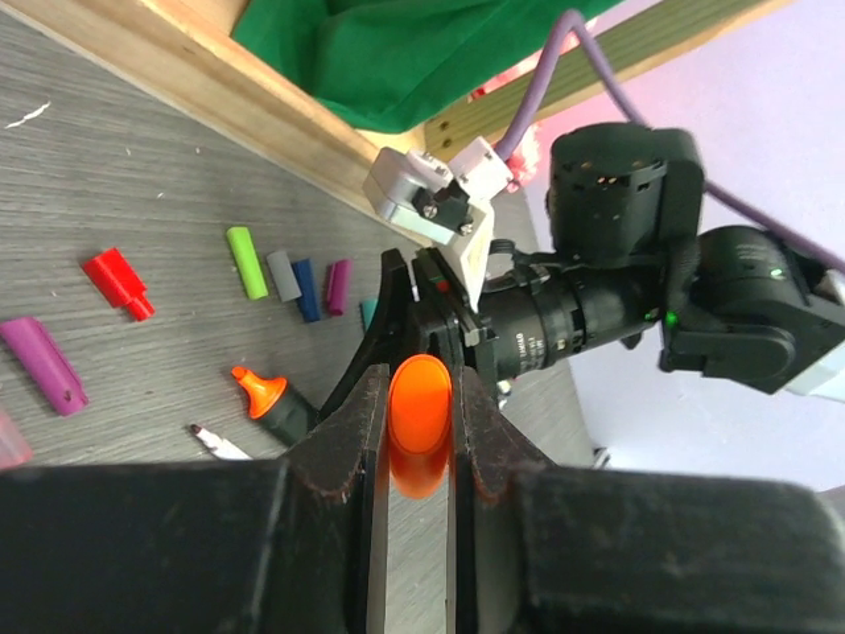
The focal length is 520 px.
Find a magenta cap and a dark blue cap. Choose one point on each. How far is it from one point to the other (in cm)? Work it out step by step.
Magenta cap: at (28, 337), depth ≈ 19.3 cm
Dark blue cap: at (309, 304), depth ≈ 32.8 cm
Difference in the image plane ≈ 7.9 cm
Depth difference = 32.8 - 19.3 = 13.5 cm
Distance = √(difference in the image plane² + depth difference²) = √(7.9² + 13.5²) = 15.6 cm
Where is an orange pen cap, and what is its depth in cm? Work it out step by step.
Position in the image: (266, 392)
Edges: (249, 414), (259, 377)
Span in pixels = √((259 - 249)² + (414 - 377)²) = 38 px
Physical span ≈ 2.1 cm
Distance from the camera = focal length × physical span / span in pixels = 520 × 2.1 / 38 = 28.7 cm
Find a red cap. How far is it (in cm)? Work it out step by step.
Position in the image: (110, 271)
Edges: (98, 257), (146, 318)
Span in pixels = √((146 - 98)² + (318 - 257)²) = 78 px
Physical span ≈ 3.3 cm
Distance from the camera = focal length × physical span / span in pixels = 520 × 3.3 / 78 = 22.0 cm
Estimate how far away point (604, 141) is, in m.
0.239
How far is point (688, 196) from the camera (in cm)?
23.7
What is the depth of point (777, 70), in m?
0.668
